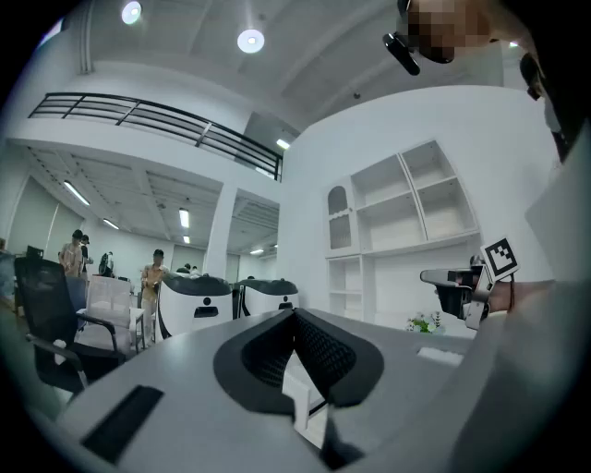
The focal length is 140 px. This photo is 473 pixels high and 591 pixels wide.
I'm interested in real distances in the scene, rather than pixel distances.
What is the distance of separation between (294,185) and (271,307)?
182.5 centimetres

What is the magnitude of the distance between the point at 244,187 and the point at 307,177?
3.265ft

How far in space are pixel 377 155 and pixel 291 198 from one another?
137.3 centimetres

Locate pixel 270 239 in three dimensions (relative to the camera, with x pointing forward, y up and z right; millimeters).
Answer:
(5084, -100, -903)

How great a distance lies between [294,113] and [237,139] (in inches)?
92.11

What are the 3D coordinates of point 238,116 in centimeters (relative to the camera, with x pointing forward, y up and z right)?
(266.0, 296.0, -137.2)

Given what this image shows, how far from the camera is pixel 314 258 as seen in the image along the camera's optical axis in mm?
1530

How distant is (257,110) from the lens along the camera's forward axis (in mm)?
2856

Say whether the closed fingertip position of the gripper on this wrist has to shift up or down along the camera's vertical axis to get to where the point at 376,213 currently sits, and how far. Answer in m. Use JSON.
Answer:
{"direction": "up", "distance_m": 0.234}

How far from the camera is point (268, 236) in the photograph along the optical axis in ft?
16.072

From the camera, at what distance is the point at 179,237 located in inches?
196.31

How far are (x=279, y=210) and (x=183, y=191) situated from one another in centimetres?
205.1

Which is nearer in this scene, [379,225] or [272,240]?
[379,225]

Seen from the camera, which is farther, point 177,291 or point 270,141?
point 270,141

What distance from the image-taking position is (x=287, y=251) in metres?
1.954

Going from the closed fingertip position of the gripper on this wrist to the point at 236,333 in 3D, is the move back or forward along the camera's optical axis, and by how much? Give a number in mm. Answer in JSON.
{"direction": "back", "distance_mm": 44}

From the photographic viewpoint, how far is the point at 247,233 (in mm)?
4659

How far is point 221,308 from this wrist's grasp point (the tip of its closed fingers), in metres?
1.039

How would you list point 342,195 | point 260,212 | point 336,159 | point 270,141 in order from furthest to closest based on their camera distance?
point 270,141 > point 260,212 > point 336,159 > point 342,195

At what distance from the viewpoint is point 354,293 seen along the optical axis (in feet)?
2.773

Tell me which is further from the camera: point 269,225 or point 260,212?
point 269,225

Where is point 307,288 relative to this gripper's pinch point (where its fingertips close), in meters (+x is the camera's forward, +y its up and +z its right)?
(1.408, -0.532, 0.133)

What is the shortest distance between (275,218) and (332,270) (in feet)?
9.003

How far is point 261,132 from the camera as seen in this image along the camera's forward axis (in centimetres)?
353.3

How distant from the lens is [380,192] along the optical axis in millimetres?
1048

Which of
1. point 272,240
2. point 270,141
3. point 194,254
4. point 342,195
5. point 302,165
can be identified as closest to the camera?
point 342,195

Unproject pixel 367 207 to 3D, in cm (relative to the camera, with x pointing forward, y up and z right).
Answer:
(91.0, 21.0, 51.3)
